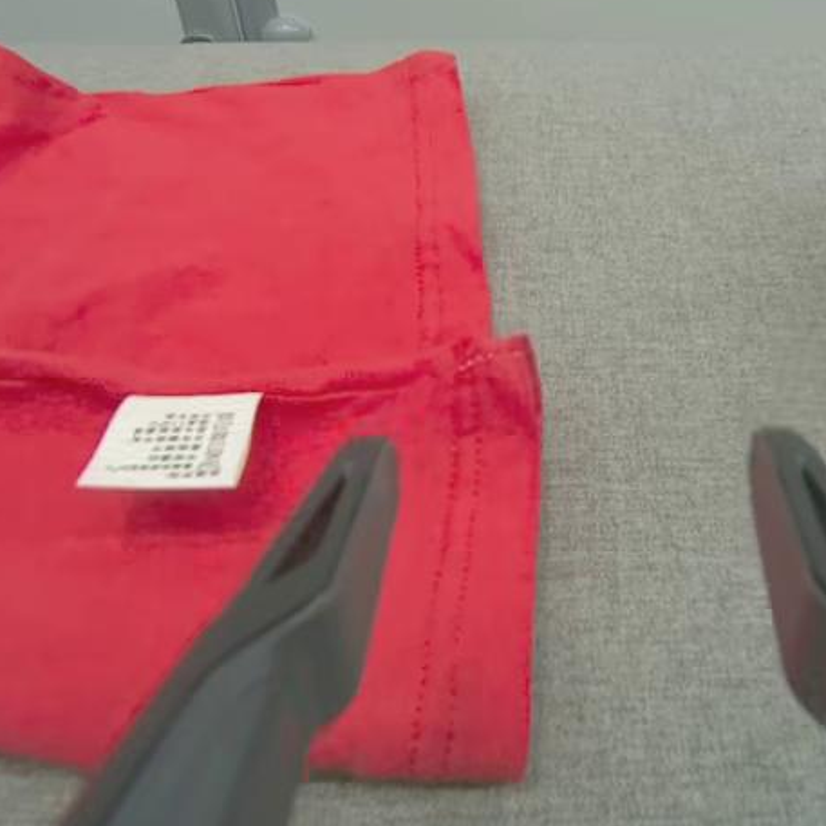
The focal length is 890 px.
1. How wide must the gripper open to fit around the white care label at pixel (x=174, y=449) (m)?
0.028 metres
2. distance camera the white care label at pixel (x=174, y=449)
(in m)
0.165 metres
